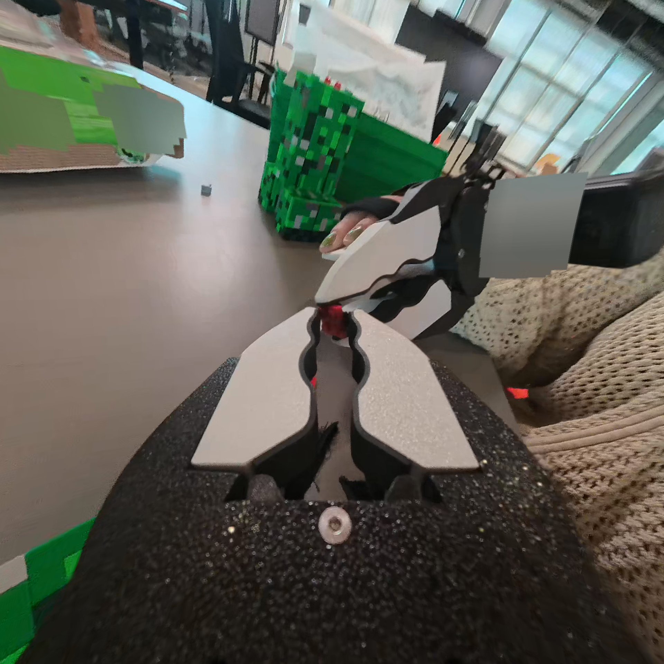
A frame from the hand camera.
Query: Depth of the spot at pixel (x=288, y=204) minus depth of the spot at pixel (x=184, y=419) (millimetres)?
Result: 234 millimeters
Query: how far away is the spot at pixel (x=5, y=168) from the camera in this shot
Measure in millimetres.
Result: 215 millimeters
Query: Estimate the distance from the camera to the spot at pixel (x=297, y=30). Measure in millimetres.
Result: 427 millimeters
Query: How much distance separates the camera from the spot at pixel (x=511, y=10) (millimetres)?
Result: 4140 millimeters
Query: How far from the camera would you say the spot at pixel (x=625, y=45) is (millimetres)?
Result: 3946 millimeters
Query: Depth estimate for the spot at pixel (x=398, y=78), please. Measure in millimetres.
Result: 459 millimeters
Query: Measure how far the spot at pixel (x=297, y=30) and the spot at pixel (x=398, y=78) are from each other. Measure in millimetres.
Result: 171 millimeters
